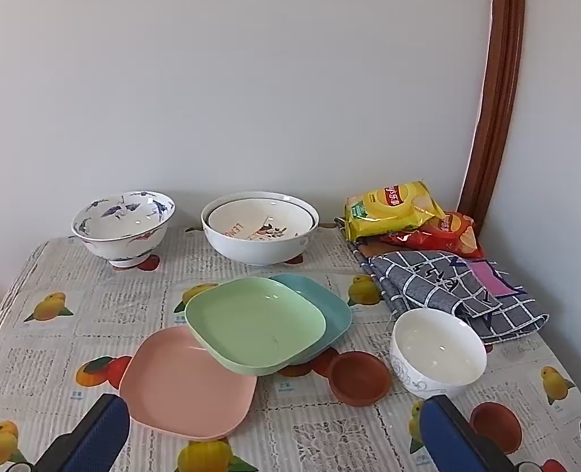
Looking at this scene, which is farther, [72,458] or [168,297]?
[168,297]

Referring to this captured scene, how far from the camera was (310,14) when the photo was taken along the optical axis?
1.815ft

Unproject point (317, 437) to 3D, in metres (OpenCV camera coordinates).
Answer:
(0.030, 0.201, 0.309)

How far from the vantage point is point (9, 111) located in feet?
1.583

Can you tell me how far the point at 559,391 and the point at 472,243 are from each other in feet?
1.030

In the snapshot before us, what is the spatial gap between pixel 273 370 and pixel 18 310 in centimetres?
42.6

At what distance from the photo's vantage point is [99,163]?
0.586 metres

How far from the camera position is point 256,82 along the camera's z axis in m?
0.598

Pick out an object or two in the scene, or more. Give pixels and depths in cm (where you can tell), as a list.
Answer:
- blue-patterned bowl (123, 225): 59.7 cm
- white bowl (439, 353): 39.5 cm
- pink plate (188, 389): 33.8 cm
- folded checked cloth (456, 285)
- fruit-print table (337, 471): 27.3 cm
- green plate (256, 327): 39.7 cm

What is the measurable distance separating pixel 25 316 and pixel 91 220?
210 mm

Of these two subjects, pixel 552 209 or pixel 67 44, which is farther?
pixel 552 209

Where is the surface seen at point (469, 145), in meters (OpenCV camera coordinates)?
(0.429, -0.235, 0.746)

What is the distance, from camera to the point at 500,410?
31.1cm

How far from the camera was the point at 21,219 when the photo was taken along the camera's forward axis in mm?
576

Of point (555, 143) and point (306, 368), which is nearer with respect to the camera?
point (306, 368)

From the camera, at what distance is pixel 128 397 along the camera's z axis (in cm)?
30.3

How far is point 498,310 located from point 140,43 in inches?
29.52

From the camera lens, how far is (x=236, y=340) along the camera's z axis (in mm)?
376
